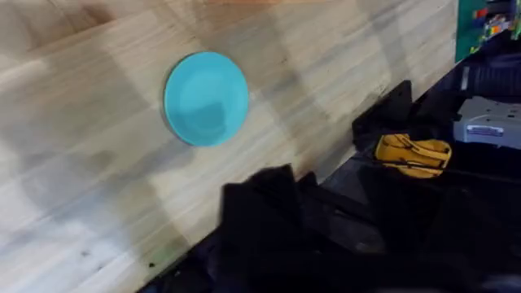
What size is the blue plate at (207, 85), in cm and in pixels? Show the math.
Actual span ≈ 11.3 cm
Edges: (206, 52), (206, 145)
Span in pixels = 145 − 52 = 93 px
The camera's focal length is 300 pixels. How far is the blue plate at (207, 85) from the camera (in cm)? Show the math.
Distance = focal length × actual span ÷ span in pixels = 300 × 11.3 ÷ 93 = 36.5 cm
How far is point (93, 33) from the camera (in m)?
0.286
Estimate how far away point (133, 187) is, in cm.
34.3
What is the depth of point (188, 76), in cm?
34.6
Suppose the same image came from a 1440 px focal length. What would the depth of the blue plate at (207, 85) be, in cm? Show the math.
Distance = focal length × actual span ÷ span in pixels = 1440 × 11.3 ÷ 93 = 175.0 cm
